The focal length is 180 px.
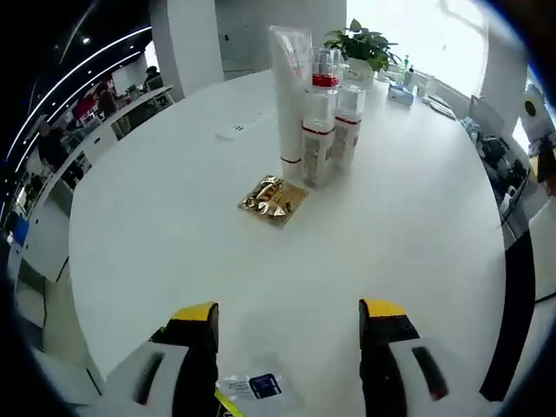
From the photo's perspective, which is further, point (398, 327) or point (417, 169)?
point (417, 169)

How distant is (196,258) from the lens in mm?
179

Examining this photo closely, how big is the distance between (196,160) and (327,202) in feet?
0.763

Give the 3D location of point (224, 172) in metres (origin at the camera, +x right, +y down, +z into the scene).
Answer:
(-0.092, -0.072, 0.256)

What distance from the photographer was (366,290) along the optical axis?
0.504 feet

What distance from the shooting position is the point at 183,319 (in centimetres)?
8.0

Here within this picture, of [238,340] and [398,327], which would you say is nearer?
[398,327]

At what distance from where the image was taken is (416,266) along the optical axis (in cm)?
16.1

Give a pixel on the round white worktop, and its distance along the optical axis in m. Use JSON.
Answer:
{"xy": [156, 243], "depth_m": 0.190}

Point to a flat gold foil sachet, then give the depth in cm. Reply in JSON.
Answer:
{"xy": [273, 199], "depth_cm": 21.9}

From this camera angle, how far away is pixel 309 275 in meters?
0.166

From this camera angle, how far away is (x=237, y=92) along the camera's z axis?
21.05 inches

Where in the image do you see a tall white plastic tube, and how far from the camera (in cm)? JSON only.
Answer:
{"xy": [288, 95], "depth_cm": 14.2}

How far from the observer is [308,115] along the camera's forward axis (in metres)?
0.153

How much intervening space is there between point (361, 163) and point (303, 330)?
24.1 cm

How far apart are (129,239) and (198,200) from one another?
0.416 ft

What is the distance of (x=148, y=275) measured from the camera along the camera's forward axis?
16.6cm

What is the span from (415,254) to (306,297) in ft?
0.439

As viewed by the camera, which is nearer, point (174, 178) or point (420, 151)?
point (174, 178)

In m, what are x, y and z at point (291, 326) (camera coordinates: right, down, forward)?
(0.004, 0.091, 0.140)
